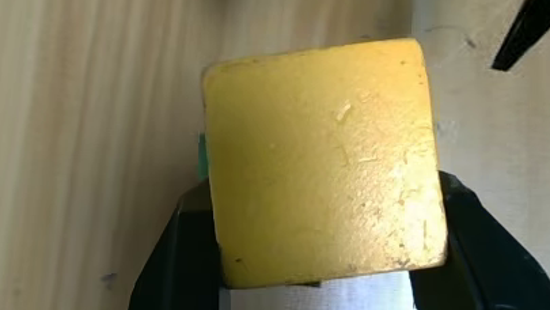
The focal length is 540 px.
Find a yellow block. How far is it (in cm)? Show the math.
Position in the image: (321, 138)
Edges: (308, 51), (336, 277)
Apparent size = √((336 − 308)² + (277 − 51)²) = 228 px
Physical size ≈ 4.1 cm
Distance from the camera = focal length × physical size / apparent size = 540 × 4.1 / 228 = 9.7 cm
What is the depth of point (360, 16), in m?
0.230
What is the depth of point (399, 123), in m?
0.096
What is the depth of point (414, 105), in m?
0.096
